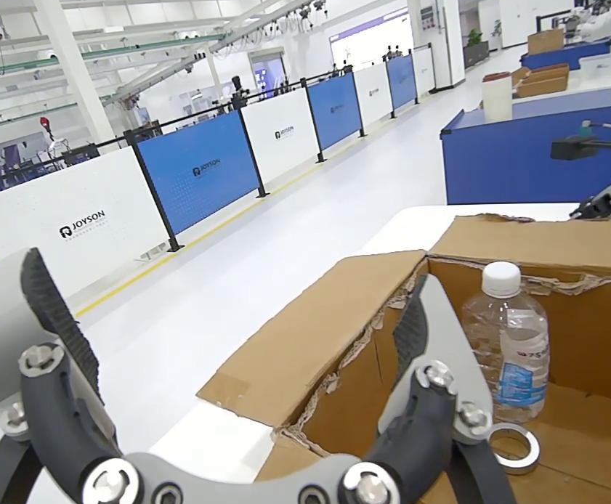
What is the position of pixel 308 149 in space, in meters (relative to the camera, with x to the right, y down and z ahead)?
(0.033, -1.295, 4.504)

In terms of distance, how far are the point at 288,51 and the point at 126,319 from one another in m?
8.449

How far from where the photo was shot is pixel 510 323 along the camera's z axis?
370mm

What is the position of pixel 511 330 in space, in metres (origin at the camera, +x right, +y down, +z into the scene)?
(0.198, 0.076, 0.372)

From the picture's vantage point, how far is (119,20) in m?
6.713

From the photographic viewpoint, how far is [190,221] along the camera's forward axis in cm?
326.7

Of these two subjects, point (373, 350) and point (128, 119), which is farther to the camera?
point (128, 119)

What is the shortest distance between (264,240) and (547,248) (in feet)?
8.407

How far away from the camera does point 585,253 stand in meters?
0.404

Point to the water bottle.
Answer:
(508, 340)

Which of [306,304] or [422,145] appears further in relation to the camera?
[422,145]

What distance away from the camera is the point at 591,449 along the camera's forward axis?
0.382 meters

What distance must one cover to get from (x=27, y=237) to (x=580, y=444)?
2976 millimetres

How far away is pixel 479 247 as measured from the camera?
0.460 m

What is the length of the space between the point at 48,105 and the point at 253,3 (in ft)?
18.167

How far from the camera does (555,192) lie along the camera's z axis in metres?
1.169

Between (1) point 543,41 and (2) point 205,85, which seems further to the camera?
(2) point 205,85

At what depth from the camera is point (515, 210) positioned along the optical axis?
2.985 ft
